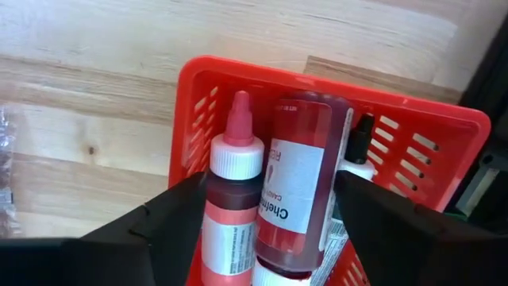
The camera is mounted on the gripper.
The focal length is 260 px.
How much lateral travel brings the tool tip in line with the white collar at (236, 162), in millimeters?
18 mm to the left
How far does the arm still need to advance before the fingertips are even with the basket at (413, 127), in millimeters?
around 20 mm
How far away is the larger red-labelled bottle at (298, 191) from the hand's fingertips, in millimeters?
around 8 mm
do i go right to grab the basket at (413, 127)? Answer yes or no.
yes
